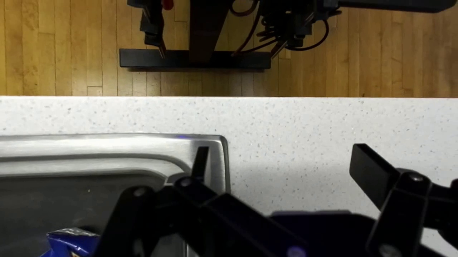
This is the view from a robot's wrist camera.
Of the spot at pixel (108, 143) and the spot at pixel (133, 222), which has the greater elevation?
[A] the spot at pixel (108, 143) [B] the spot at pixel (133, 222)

[B] the spot at pixel (133, 222)

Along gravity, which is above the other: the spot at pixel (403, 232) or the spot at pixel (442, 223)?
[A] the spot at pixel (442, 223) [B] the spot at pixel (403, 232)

[B] the spot at pixel (403, 232)

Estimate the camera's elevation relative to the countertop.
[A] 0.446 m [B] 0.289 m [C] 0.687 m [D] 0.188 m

[B] 0.289 m

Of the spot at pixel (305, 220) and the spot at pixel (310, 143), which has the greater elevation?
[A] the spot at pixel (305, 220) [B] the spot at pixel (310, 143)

[A] the spot at pixel (305, 220)

